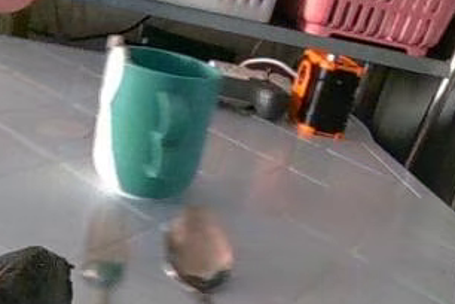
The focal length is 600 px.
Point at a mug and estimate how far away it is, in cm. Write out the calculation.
Position in the image: (158, 93)
Edges: (98, 115), (205, 132)
Size in the image = √((205 - 98)² + (132 - 115)²) = 108 px
Real size ≈ 7.4 cm
Depth = focal length × real size / size in the image = 600 × 7.4 / 108 = 41.1 cm
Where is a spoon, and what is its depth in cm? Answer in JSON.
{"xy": [199, 260], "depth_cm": 34.2}
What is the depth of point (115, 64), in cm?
38.8
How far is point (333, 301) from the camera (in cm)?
36.4
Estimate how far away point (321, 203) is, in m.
0.513
